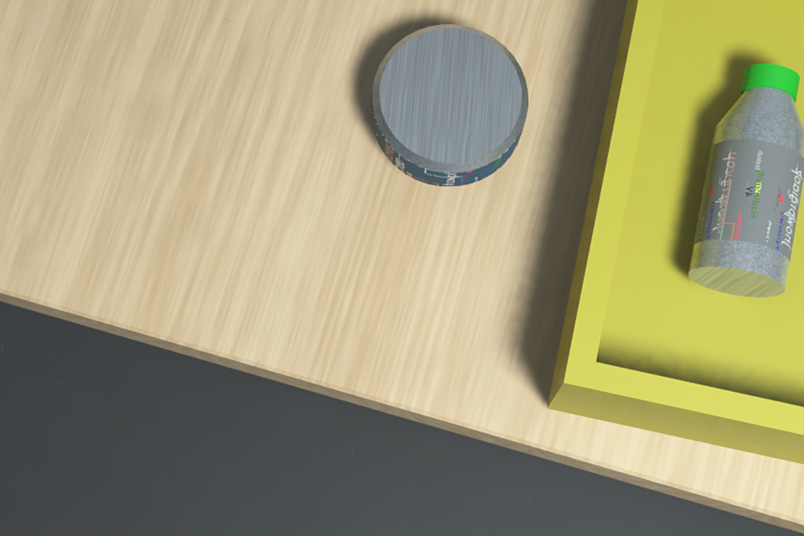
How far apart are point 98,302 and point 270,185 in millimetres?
113

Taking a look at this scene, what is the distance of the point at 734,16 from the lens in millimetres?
1004

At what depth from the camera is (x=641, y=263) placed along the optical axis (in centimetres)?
96.6

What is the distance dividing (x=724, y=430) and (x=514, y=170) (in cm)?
18.8

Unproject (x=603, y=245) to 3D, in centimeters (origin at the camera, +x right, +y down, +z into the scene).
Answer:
(10.2, -1.1, 89.3)

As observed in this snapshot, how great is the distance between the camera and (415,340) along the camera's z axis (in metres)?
0.955

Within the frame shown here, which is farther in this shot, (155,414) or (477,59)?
(155,414)

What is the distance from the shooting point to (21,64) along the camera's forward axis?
0.987 meters

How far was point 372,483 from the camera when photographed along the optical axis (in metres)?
1.652

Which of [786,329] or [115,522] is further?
[115,522]

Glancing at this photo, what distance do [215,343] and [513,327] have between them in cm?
16.1

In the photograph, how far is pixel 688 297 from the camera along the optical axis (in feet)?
3.157

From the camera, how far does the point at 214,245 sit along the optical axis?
3.165ft

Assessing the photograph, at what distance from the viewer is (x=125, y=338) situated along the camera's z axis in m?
1.679

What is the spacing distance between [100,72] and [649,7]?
306 mm

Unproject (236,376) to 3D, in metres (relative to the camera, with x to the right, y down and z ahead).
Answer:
(-0.157, 0.103, 1.673)

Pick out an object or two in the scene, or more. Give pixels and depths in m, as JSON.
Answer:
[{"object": "bottle", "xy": [752, 189], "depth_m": 0.925}]
